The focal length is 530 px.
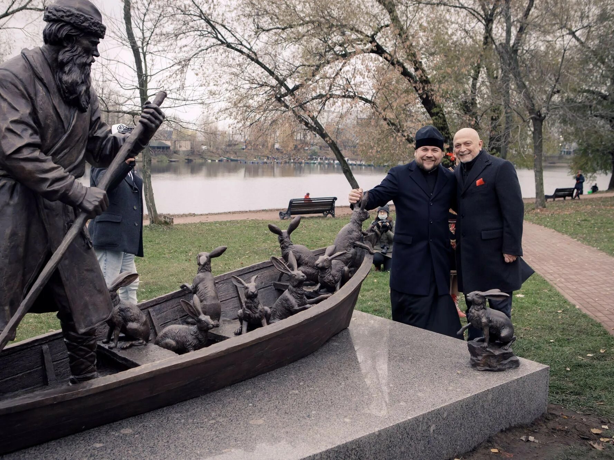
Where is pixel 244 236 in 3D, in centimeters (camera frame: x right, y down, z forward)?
(-160, 16, 1346)

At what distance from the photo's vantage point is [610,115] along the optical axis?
21.8 meters

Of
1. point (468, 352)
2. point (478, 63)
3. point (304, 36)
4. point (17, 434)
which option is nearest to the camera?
point (17, 434)

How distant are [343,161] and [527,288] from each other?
32.1 ft

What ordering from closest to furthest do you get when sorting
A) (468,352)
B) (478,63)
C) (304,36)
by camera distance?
(468,352), (304,36), (478,63)

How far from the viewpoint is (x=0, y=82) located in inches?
92.1

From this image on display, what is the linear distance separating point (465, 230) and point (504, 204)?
358mm

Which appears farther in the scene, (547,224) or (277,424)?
(547,224)

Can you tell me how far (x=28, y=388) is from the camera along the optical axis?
318 cm

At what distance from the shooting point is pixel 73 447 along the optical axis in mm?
2552

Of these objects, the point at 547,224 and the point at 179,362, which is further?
the point at 547,224

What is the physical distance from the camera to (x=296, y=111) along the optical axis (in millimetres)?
15583

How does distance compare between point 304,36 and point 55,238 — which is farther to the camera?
point 304,36

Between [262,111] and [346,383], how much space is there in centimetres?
1303

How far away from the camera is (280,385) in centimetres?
335

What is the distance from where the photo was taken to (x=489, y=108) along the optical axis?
65.4 feet

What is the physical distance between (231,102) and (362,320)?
12.2 m

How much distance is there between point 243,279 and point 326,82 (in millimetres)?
11111

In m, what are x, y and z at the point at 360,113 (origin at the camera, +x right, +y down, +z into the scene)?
(1.62, -3.52, 15.98)

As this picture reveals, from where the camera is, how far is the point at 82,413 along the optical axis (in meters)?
2.61

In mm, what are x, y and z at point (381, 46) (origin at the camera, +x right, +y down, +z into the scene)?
(2223, -5472, 15755)

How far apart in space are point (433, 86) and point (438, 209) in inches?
504

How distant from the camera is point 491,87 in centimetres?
1949
